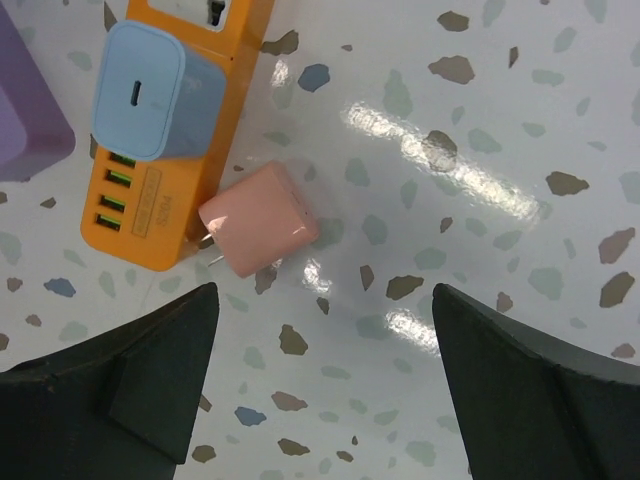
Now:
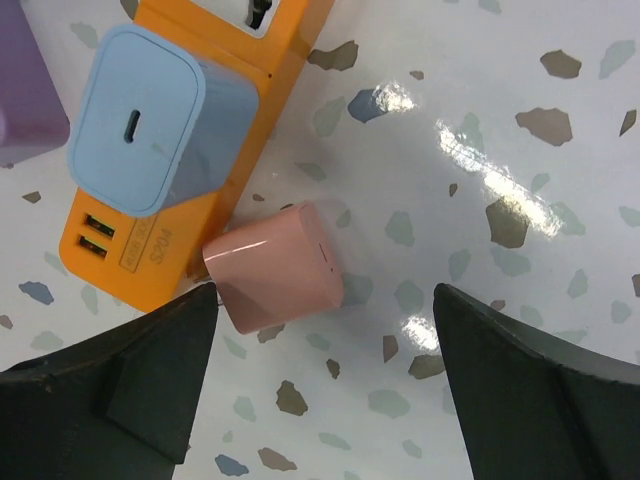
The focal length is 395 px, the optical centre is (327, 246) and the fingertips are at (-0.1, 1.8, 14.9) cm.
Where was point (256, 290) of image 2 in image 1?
[247, 237]
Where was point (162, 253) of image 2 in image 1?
[166, 216]
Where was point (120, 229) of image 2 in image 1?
[129, 202]
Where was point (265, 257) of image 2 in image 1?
[250, 208]
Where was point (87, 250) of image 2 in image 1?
[104, 226]
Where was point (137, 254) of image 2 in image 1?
[145, 221]
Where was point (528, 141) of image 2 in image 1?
[442, 84]
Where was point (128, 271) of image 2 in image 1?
[139, 237]
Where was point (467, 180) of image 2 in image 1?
[401, 123]
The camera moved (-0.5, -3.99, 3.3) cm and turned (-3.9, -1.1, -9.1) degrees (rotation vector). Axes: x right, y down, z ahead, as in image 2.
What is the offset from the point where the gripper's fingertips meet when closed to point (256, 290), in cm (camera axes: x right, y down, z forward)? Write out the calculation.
In image 1: (247, 237)
Lens distortion: small
Without the rotation = (247, 237) rotated by (3.9, 1.1, 9.1) degrees = (259, 198)
Disparity in y = 198 - 290 = -92 px
Pixels from centre = 198 - 246 = -48 px
Depth = (focal length * move down - pixels from centre * move ahead) / disparity = (395 * (-3.99) - (-48) * 3.3) / (-92) = (-1576.05 - (-158.4)) / (-92) = -1417.65 / (-92) = 15.4 cm
Right of the camera = (x - centre x) * depth / focal length = (256 - 327) * 15.4 / 395 = -2.8 cm
Down from the camera = (y - centre y) * depth / focal length = (290 - 246) * 15.4 / 395 = 1.7 cm
Offset = (right, down, depth) - fingertips = (-2.8, 1.7, 15.4) - (-0.1, 1.8, 14.9) = (-2.7, -0.1, 0.5) cm
Between the fingers? maybe
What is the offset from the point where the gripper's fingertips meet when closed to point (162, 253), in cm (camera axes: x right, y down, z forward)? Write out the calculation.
In image 1: (166, 216)
Lens distortion: small
Without the rotation = (166, 216) rotated by (3.9, 1.1, 9.1) degrees = (182, 165)
Disparity in y = 165 - 253 = -88 px
Pixels from centre = 165 - 246 = -81 px
Depth = (focal length * move down - pixels from centre * move ahead) / disparity = (395 * (-3.99) - (-81) * 3.3) / (-88) = (-1576.05 - (-267.3)) / (-88) = -1308.75 / (-88) = 14.9 cm
Right of the camera = (x - centre x) * depth / focal length = (162 - 327) * 14.9 / 395 = -6.2 cm
Down from the camera = (y - centre y) * depth / focal length = (253 - 246) * 14.9 / 395 = 0.3 cm
Offset = (right, down, depth) - fingertips = (-6.2, 0.3, 14.9) - (-0.1, 1.8, 14.9) = (-6.1, -1.5, 0.0) cm
Between the fingers? no
